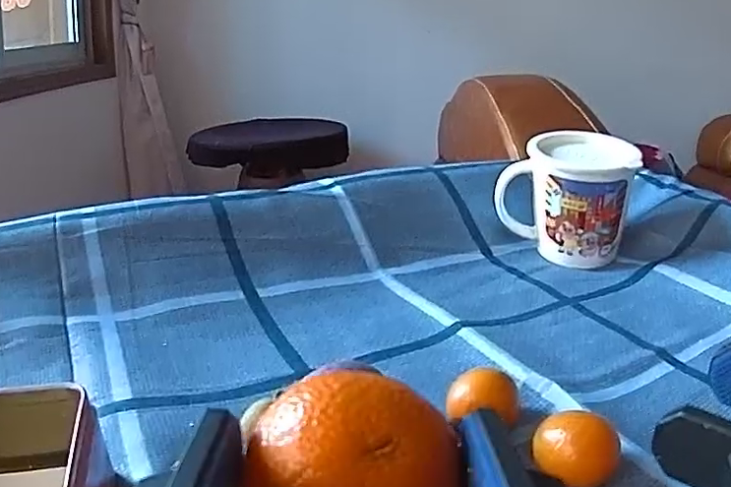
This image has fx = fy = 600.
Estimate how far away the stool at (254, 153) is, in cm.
217.6
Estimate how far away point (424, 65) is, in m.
2.441
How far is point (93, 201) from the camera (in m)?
2.148
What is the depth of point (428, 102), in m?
2.500
